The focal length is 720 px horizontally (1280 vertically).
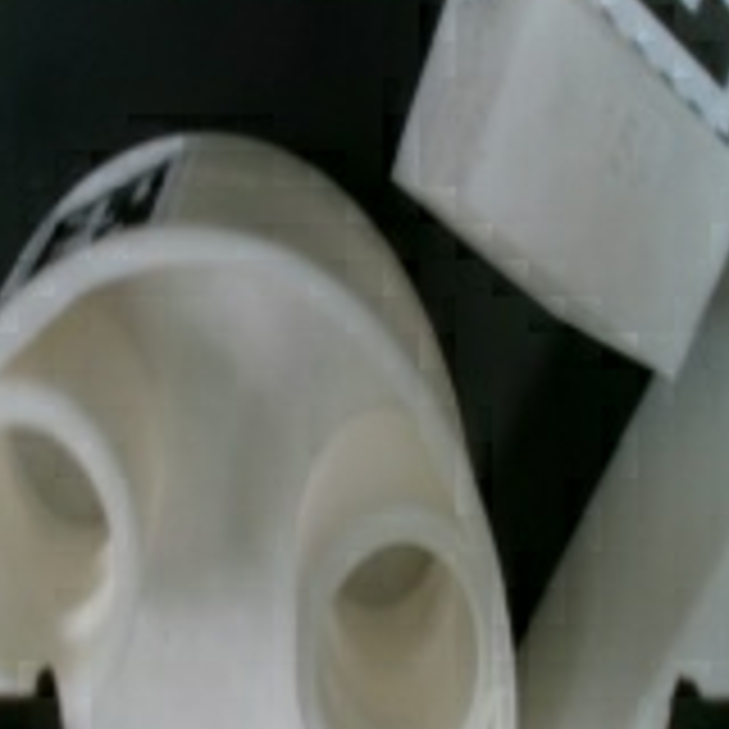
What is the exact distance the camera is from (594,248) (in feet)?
0.325

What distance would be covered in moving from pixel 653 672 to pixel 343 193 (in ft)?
0.225

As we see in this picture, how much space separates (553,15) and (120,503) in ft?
0.231

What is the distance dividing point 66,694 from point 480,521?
0.221 feet

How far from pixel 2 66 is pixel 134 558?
5.2 cm

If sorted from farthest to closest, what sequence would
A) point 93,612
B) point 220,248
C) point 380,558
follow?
point 380,558 > point 93,612 > point 220,248

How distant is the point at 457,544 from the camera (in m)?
0.110

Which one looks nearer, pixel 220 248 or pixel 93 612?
pixel 220 248

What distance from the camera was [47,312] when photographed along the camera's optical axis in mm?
97

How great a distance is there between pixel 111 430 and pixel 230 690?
4.5 cm

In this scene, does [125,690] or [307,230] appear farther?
[125,690]

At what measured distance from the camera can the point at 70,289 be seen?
0.097m

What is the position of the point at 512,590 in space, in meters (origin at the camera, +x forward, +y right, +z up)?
(0.150, 0.030, -0.026)

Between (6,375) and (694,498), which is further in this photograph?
(694,498)

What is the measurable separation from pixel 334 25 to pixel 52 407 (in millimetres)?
57

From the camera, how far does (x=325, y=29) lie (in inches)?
4.77

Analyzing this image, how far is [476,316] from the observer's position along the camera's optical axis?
136mm

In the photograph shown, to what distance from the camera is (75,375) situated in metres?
0.104

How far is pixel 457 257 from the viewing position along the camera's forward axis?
133mm

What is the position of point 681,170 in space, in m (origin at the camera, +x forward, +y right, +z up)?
(0.098, 0.042, 0.014)

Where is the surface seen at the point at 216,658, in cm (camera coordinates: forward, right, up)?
(13.5, -2.8, -3.1)

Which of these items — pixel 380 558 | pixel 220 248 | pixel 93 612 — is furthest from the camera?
pixel 380 558

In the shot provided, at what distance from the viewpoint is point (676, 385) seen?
0.137 metres
